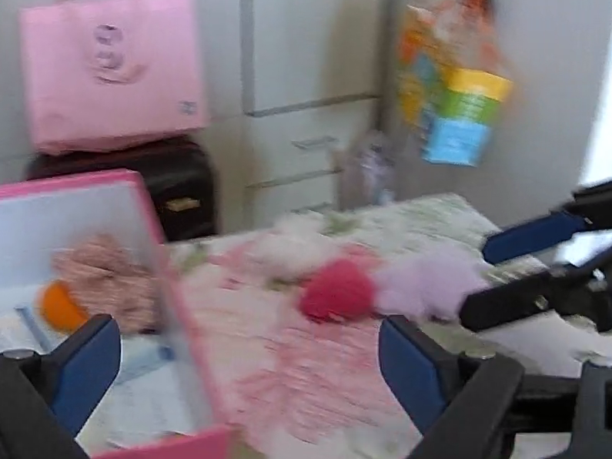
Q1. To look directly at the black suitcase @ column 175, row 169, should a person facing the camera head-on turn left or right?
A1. Right

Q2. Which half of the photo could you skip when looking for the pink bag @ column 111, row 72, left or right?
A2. Right

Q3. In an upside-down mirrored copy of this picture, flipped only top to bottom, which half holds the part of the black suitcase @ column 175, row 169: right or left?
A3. Left

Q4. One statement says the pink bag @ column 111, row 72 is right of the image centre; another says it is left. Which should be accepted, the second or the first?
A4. The second

